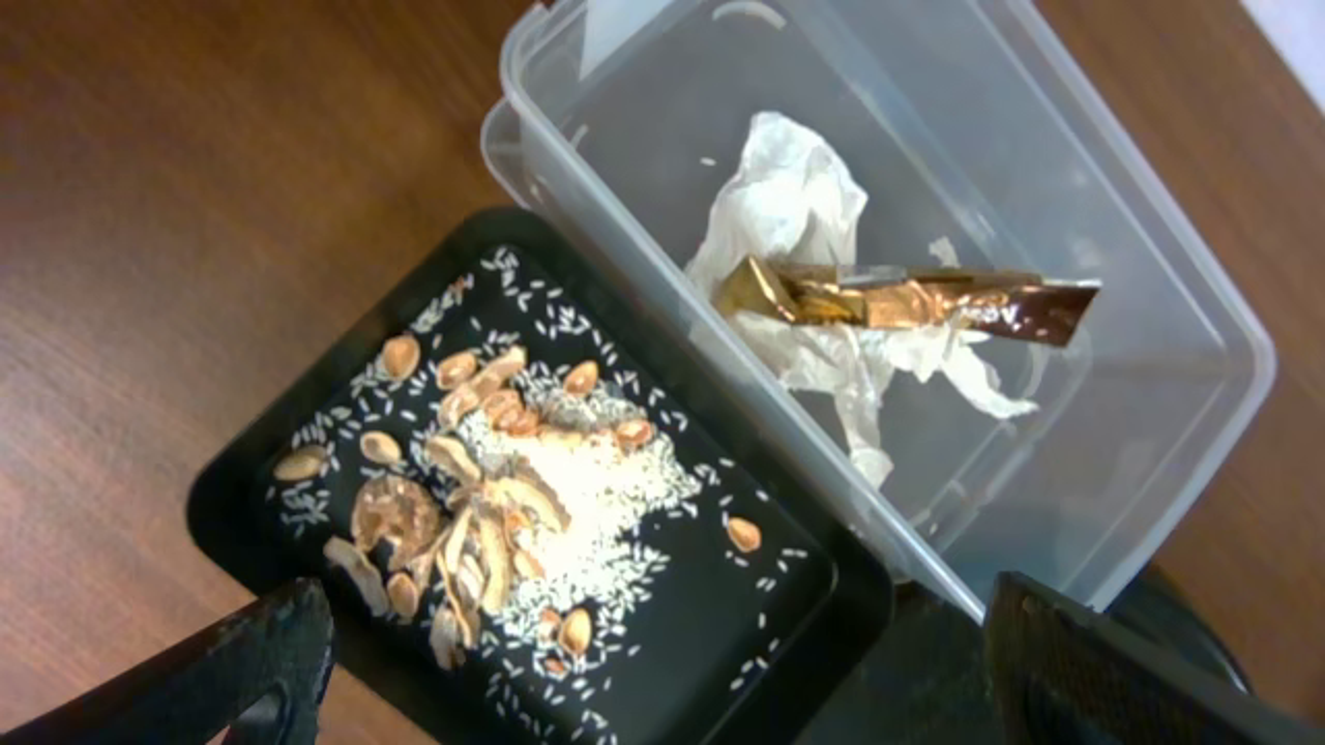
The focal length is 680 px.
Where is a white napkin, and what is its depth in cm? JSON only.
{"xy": [789, 205], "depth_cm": 33.1}
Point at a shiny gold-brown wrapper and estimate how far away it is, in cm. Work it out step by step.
Position in the image: (1005, 303)
Edges: (724, 283), (1083, 312)
Span in pixels = √((1083 − 724)² + (312 − 283)²) = 360 px
True span ≈ 15.7 cm
Distance = focal length × true span ÷ span in pixels = 680 × 15.7 ÷ 360 = 29.7 cm
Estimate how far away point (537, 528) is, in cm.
31.9
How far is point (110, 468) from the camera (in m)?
0.285
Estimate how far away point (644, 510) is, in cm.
33.5
